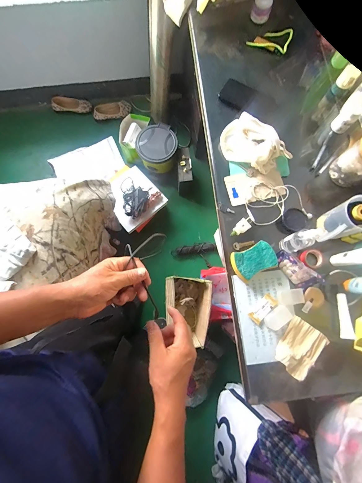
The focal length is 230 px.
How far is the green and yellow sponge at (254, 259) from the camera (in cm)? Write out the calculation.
Opposite edges: (233, 270), (273, 249)
Physical span: about 11.1 cm
Span in the image = sqrt((273 - 233)^2 + (270 - 249)^2) = 45 px
Distance from the camera = focal length * physical span / span in the image = 230 * 11.1 / 45 = 56.7 cm
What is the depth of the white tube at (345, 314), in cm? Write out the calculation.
Opposite edges: (343, 293), (347, 339)
Physical span: about 10.9 cm
Span in the image = sqrt((347 - 343)^2 + (339 - 293)^2) = 46 px
Distance from the camera = focal length * physical span / span in the image = 230 * 10.9 / 46 = 54.5 cm
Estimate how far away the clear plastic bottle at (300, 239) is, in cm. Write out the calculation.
Opposite edges: (279, 249), (326, 231)
Physical span: about 11.3 cm
Span in the image = sqrt((326 - 279)^2 + (249 - 231)^2) = 50 px
Distance from the camera = focal length * physical span / span in the image = 230 * 11.3 / 50 = 52.0 cm
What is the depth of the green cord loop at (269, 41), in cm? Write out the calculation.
Opposite edges: (245, 44), (293, 34)
Physical span: about 15.2 cm
Span in the image = sqrt((293 - 245)^2 + (44 - 34)^2) = 49 px
Distance from the camera = focal length * physical span / span in the image = 230 * 15.2 / 49 = 71.3 cm
